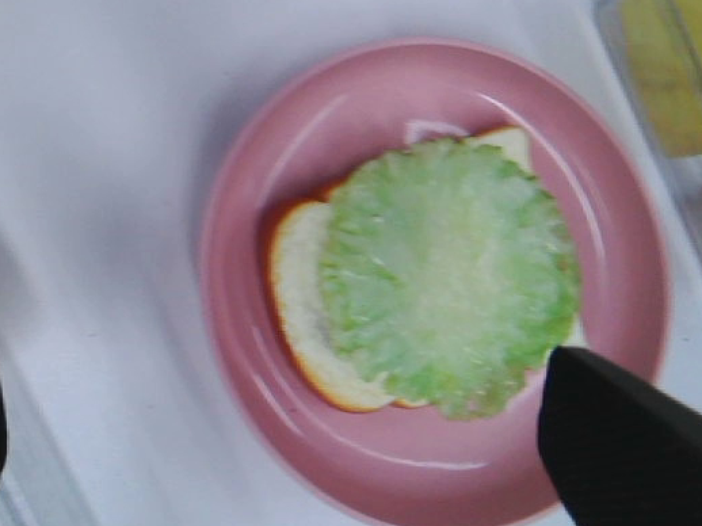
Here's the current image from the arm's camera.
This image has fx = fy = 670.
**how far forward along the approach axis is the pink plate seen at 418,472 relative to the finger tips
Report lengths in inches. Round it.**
5 in

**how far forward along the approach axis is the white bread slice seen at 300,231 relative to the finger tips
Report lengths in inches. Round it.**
6 in

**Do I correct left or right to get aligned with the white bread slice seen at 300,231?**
Right

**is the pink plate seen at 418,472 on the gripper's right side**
Yes

